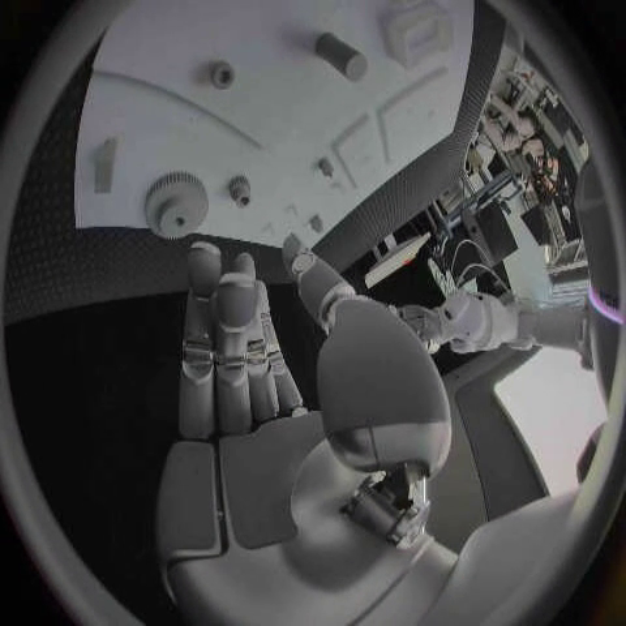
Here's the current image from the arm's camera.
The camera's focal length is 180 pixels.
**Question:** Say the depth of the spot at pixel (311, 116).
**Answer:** approx. 12.3 cm

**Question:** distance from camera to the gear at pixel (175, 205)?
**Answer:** approx. 11.3 cm

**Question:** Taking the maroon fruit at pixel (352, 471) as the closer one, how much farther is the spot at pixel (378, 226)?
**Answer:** maroon fruit not found

